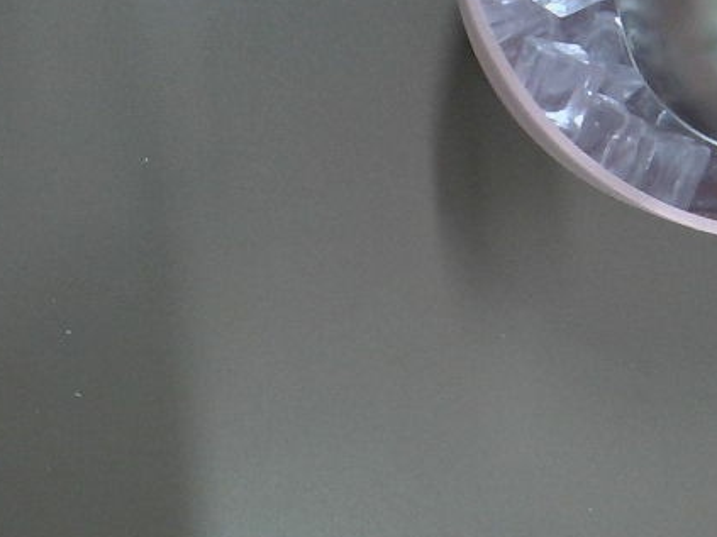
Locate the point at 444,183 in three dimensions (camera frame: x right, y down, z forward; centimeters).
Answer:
(3.5, -3.4, 31.6)

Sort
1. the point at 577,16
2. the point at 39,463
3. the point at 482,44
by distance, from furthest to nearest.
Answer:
the point at 39,463 > the point at 577,16 > the point at 482,44

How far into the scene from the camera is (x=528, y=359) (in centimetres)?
31.8

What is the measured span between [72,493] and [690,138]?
260 millimetres

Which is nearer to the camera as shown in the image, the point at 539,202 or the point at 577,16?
the point at 577,16

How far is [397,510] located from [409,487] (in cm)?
1.1

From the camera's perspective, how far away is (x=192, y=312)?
0.310 metres

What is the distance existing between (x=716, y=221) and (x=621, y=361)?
10.6cm

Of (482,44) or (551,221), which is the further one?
(551,221)

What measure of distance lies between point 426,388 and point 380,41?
141 millimetres

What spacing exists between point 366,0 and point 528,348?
0.154 m

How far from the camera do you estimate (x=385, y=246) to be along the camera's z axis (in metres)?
0.315

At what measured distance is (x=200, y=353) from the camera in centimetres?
31.1

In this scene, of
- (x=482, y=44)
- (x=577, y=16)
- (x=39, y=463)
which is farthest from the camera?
(x=39, y=463)

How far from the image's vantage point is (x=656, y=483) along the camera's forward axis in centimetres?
32.1

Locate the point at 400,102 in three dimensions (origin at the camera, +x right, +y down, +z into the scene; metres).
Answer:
(0.017, -0.067, 0.315)

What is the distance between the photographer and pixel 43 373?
307 mm

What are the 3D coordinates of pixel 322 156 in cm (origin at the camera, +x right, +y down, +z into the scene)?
(-1.4, -4.5, 31.4)

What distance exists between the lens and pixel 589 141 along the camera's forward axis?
0.830 ft

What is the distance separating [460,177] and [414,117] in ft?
0.099

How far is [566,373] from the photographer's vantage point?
12.58 inches

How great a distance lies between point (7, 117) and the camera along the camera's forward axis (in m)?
0.306
